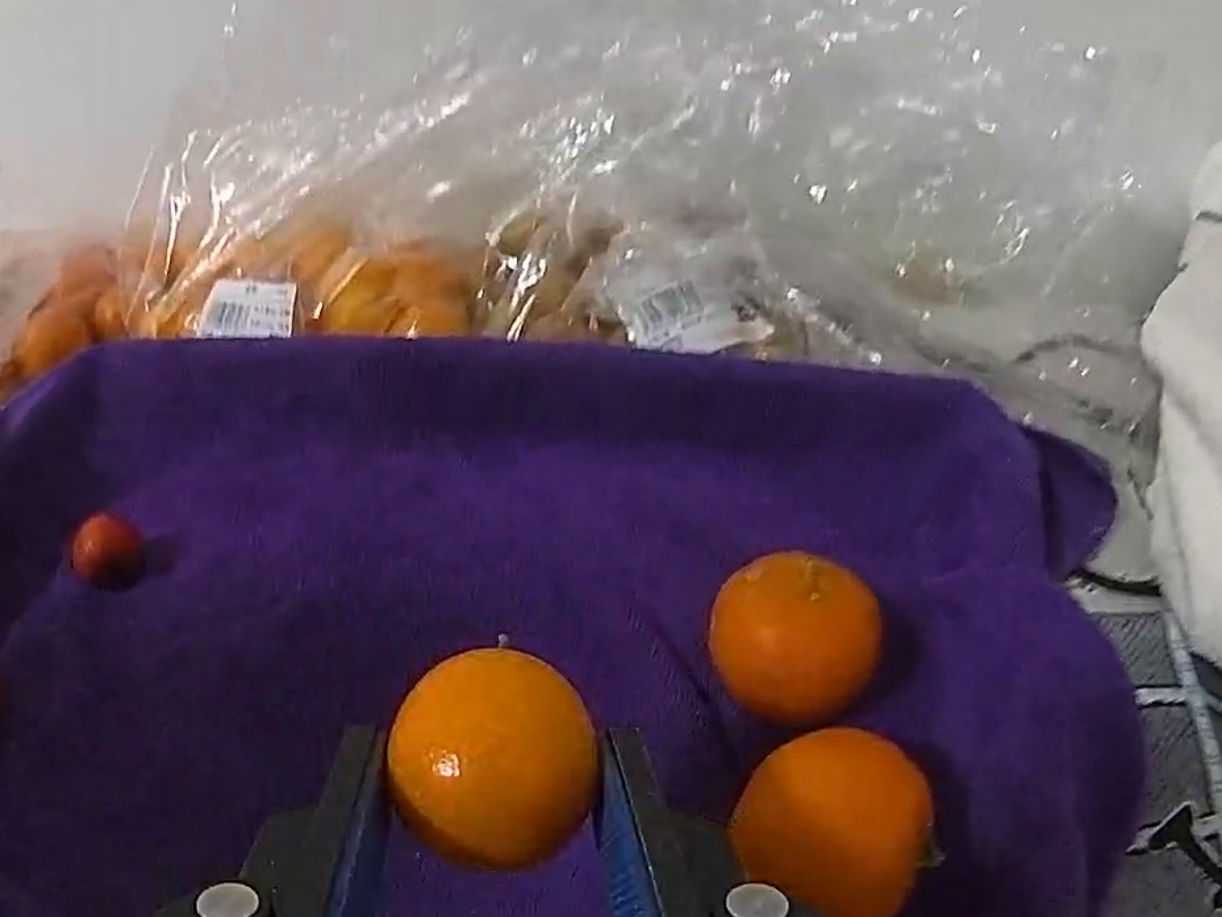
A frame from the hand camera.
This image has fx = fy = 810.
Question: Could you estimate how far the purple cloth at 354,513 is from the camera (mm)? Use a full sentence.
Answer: Measured from the camera, the purple cloth at 354,513 is 252 mm away.

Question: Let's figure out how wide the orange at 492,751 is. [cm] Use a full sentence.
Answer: The estimated width of the orange at 492,751 is 3 cm.

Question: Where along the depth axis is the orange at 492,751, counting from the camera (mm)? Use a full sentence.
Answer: The z-distance from the camera to the orange at 492,751 is 104 mm.

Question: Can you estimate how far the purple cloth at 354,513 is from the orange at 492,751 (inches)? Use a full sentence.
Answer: The purple cloth at 354,513 lies at a distance from the orange at 492,751 of about 6 in.

